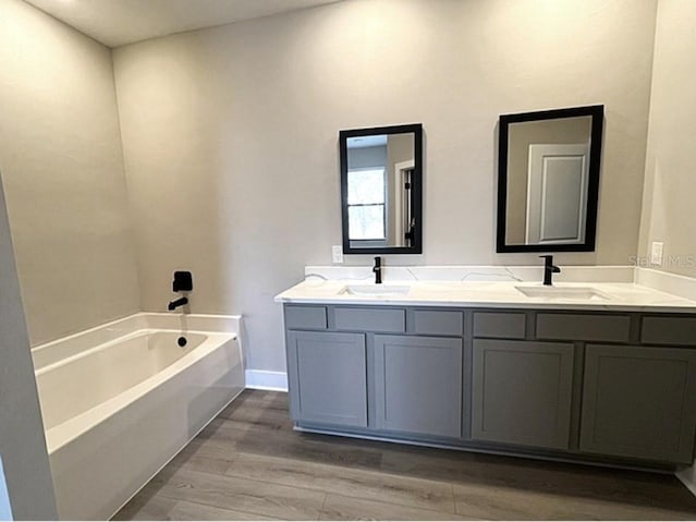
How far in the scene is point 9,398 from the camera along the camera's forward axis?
733mm

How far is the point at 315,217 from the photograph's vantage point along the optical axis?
8.05ft

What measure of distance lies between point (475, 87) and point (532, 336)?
151 cm

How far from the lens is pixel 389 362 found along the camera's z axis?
190cm

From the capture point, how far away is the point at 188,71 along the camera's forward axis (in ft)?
8.23

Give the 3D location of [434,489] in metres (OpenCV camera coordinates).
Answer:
(0.42, 1.12, 1.66)

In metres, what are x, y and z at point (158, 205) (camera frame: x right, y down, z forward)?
(-1.51, -0.44, 2.70)

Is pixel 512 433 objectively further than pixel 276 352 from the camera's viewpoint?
No

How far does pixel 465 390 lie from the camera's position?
1.82 metres

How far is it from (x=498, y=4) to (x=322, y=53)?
1105 millimetres

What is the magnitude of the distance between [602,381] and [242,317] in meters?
2.34

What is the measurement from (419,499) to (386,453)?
348mm

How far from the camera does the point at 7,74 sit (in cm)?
195

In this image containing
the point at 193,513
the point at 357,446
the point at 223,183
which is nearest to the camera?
the point at 193,513

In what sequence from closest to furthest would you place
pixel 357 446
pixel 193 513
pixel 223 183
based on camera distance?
pixel 193 513, pixel 357 446, pixel 223 183

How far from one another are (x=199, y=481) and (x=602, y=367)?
2.12 m

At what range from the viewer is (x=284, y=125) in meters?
2.42

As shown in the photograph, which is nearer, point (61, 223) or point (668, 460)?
point (668, 460)

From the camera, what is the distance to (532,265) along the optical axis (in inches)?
85.3

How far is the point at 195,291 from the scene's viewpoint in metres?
2.75

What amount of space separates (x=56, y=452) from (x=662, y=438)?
8.86ft

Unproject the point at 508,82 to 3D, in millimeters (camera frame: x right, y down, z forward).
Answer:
(971, -1083, 2050)
